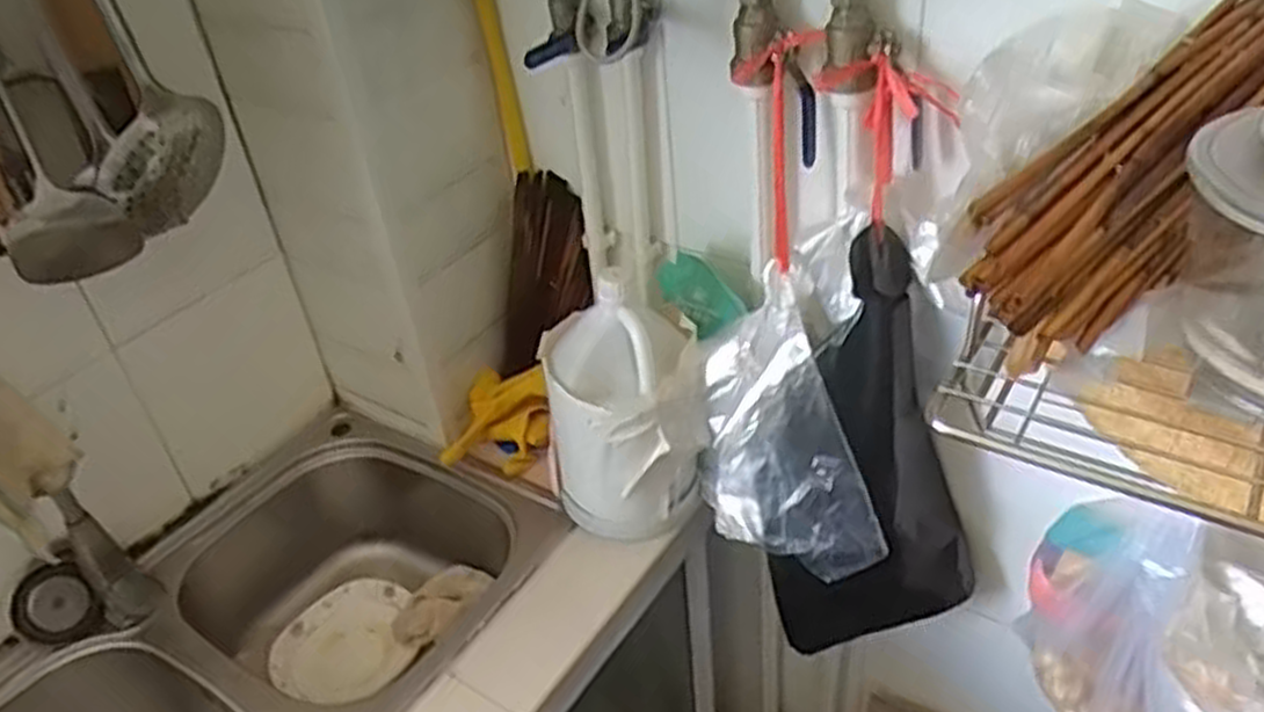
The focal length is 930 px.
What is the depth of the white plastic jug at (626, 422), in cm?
93.8
